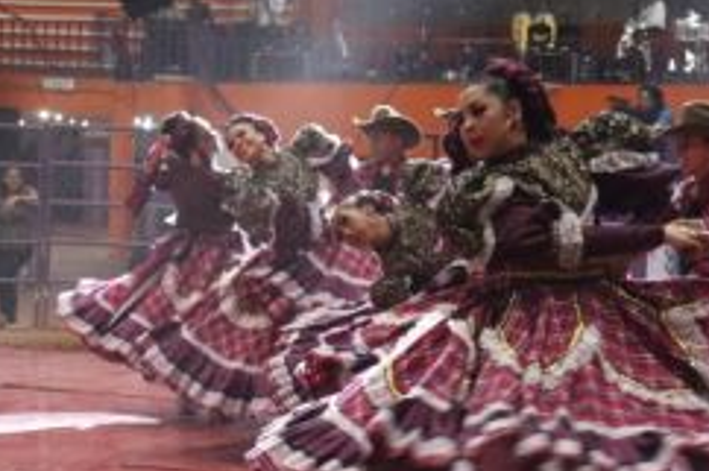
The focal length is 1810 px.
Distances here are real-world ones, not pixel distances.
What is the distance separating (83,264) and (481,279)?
18217 mm

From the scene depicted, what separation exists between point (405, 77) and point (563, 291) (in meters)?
17.0

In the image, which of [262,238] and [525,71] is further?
[262,238]

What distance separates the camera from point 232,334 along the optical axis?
350 inches

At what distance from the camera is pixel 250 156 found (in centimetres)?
855

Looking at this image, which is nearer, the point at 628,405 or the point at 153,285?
the point at 628,405

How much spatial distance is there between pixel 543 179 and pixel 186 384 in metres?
4.53

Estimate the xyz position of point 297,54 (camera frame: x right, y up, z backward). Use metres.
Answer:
(-0.69, 2.21, -22.07)

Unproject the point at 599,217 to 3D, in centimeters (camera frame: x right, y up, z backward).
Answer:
(66, 5, -483)

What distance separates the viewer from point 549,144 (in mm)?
4753

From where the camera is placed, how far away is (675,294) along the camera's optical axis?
15.5ft

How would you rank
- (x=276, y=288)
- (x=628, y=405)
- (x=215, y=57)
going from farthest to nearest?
(x=215, y=57) > (x=276, y=288) > (x=628, y=405)

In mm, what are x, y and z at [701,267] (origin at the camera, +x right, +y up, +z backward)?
(962, -89, -4960)

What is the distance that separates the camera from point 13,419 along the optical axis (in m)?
9.34

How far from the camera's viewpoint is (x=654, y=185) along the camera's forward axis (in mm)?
4844

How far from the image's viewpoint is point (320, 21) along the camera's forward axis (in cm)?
2750

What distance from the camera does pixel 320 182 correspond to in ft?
29.7

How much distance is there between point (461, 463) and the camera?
4230 mm

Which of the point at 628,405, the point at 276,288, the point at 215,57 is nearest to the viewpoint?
the point at 628,405

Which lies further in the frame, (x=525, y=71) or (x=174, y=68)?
(x=174, y=68)

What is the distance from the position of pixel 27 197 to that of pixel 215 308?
24.5 feet

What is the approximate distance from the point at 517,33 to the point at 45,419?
49.7 ft

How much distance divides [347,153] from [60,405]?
2169mm
